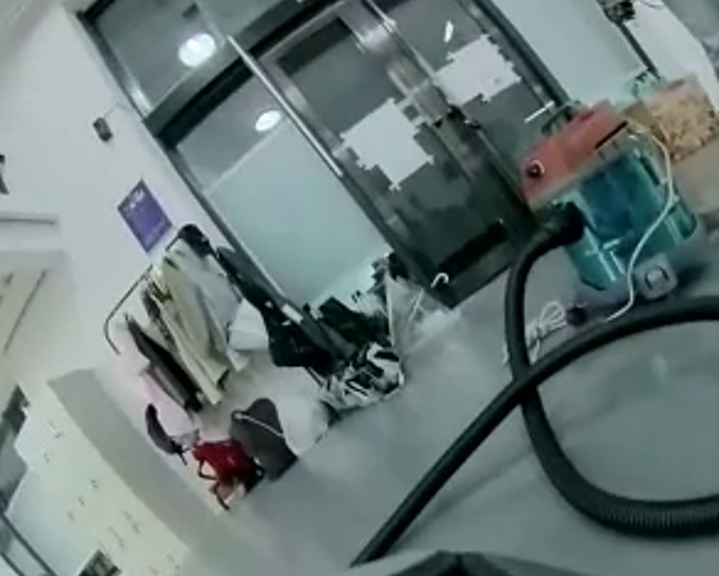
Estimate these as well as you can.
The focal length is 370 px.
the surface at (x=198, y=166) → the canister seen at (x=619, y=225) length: 10.1ft.
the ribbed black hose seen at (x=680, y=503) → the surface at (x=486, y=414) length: 1.1ft.
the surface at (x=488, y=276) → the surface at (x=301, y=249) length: 4.6ft.
